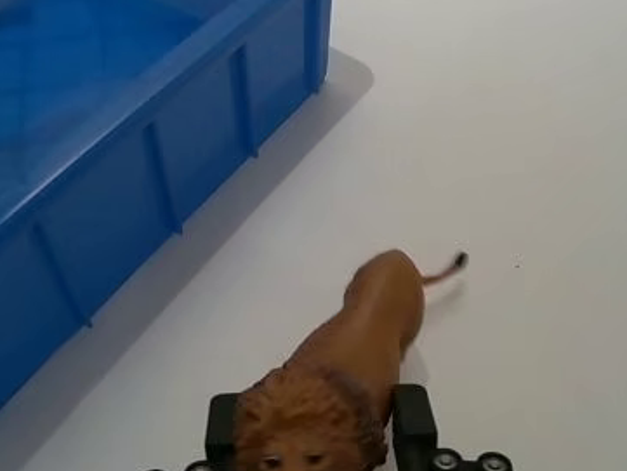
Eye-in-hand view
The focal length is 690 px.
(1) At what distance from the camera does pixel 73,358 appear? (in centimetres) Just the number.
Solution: 21.9
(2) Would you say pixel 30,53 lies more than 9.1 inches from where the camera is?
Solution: Yep
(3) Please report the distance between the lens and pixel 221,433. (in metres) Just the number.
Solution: 0.155
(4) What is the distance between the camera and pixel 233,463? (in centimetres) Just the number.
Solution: 15.0
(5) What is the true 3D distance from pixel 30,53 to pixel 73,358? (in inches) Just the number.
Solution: 6.4
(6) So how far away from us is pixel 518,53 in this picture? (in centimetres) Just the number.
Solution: 32.5
